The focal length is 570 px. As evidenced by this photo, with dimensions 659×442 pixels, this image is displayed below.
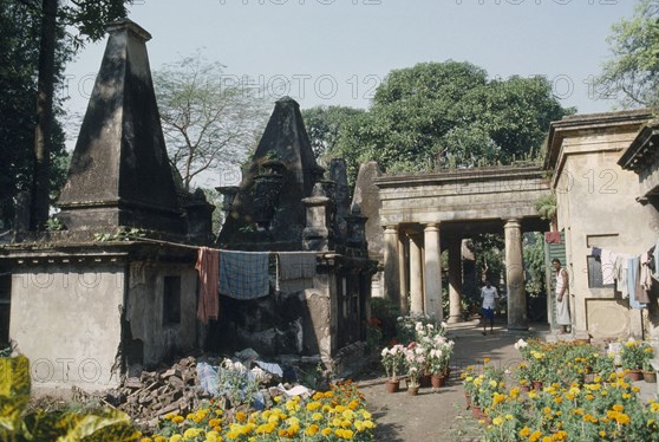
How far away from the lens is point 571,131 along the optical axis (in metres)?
14.8

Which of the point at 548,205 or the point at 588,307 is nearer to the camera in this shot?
the point at 588,307

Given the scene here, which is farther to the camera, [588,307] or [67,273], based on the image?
[588,307]

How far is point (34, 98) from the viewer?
1902 cm

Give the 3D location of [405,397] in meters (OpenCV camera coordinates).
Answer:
(1.53, 3.53, 11.34)

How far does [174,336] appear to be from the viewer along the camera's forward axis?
10.8 m

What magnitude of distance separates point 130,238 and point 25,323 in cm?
241

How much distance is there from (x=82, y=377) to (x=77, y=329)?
0.80m

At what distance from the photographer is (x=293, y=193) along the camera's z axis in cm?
1500

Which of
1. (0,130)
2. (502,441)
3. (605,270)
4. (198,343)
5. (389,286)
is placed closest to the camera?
(502,441)

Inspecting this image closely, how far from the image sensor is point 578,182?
14.8 m

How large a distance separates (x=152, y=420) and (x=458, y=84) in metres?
31.9

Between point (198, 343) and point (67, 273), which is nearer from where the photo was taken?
point (67, 273)

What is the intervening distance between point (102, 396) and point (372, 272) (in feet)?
32.2

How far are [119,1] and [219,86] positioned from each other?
46.9 ft

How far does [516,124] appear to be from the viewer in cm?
3345

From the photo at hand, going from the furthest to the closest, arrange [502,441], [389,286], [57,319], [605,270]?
[389,286]
[605,270]
[57,319]
[502,441]

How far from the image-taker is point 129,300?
31.3 feet

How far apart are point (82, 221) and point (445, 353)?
25.8 ft

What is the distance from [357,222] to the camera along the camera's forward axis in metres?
16.8

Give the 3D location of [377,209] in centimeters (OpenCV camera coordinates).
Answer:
(236, -56, 2789)

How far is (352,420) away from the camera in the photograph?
22.7 ft

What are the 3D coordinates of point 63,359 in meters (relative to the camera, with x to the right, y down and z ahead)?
(-4.49, 2.34, 9.61)
